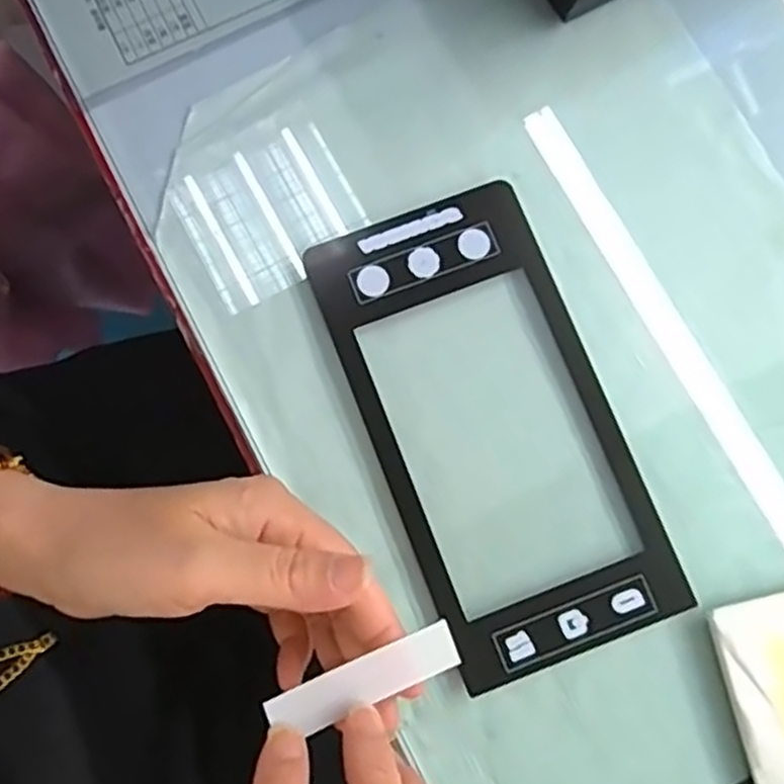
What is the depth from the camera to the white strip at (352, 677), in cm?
25.0
